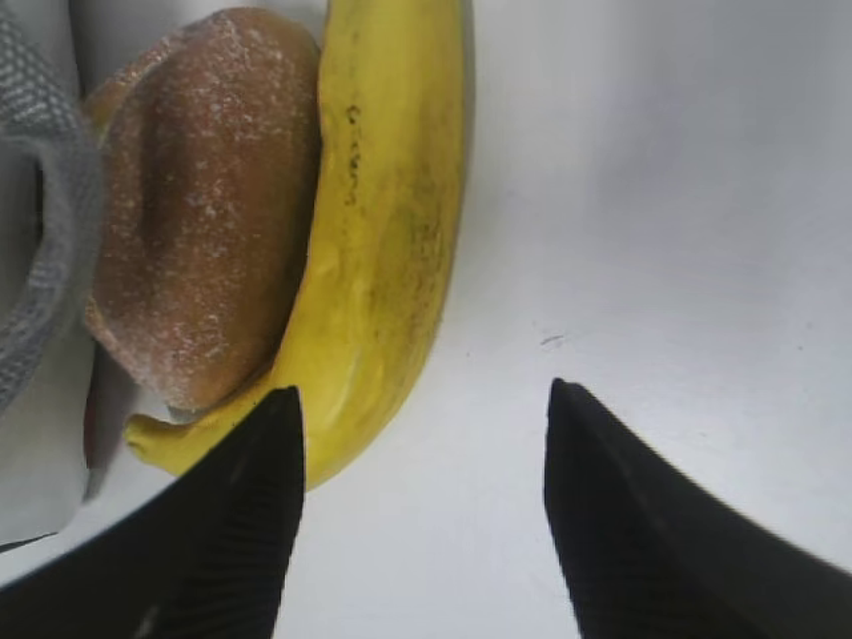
Q: When the bread near [200, 199] is spotted after the banana near [380, 240] during a straight side-to-side glance across the photo, toward which side, left or right, is the glance moving?
A: left
Q: From the camera's view, which side of the bread near [200, 199] should you push, right or left, to slide it away from the banana near [380, 240]?
A: right
